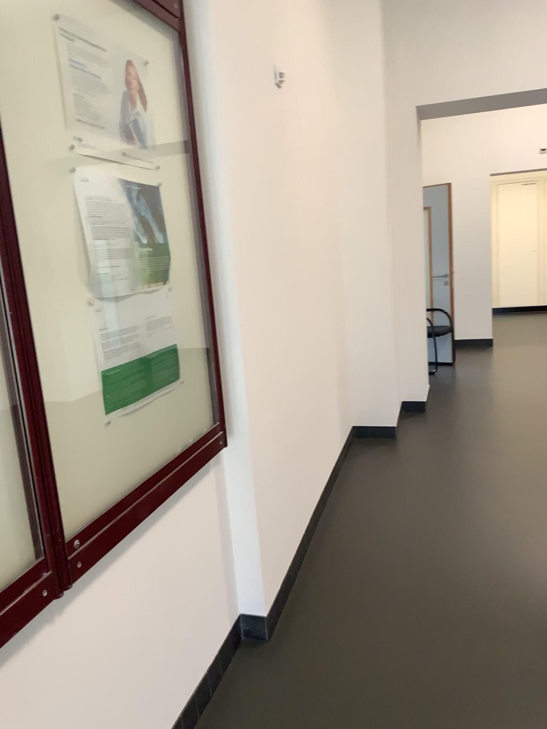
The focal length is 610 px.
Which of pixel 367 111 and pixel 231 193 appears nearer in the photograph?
pixel 231 193

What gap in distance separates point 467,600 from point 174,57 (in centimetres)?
225

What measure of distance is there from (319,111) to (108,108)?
95.4 inches

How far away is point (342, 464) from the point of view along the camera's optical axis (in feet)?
13.0

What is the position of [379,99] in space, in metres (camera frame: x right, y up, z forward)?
(0.72, 1.81, 4.19)

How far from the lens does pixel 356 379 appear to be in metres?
4.40

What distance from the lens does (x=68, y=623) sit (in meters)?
1.34

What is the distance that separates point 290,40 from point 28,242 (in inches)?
90.9

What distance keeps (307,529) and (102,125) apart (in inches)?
86.7

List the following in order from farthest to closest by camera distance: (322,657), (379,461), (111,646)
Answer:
(379,461) → (322,657) → (111,646)

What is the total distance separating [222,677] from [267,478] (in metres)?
0.72

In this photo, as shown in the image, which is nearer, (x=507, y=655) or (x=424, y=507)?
(x=507, y=655)

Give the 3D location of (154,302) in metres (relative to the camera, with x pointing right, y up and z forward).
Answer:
(-0.34, 0.17, 1.71)

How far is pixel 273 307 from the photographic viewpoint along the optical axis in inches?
101

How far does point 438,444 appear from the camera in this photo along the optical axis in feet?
14.1

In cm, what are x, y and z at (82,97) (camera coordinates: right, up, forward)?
(-44, 61, 140)

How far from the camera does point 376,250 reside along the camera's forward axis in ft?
14.2

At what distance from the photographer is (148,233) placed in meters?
1.68

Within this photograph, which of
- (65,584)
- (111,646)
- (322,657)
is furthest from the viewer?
(322,657)

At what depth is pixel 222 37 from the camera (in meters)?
2.05

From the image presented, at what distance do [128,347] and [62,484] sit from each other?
0.40 m

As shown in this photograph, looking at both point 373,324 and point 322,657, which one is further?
point 373,324

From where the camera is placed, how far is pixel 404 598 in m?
2.48
